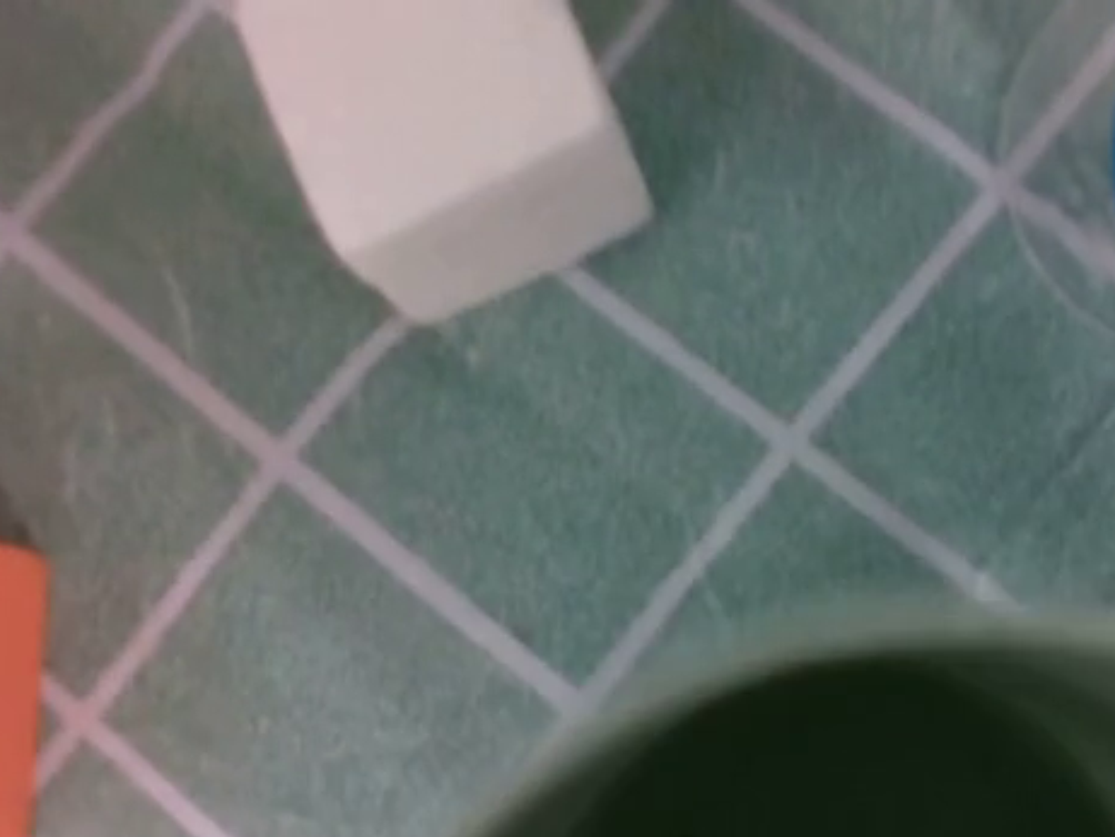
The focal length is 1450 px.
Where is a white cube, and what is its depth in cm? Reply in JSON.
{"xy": [445, 133], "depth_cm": 17.6}
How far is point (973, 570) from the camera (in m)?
0.191
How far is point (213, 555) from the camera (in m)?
0.201
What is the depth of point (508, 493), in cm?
19.8
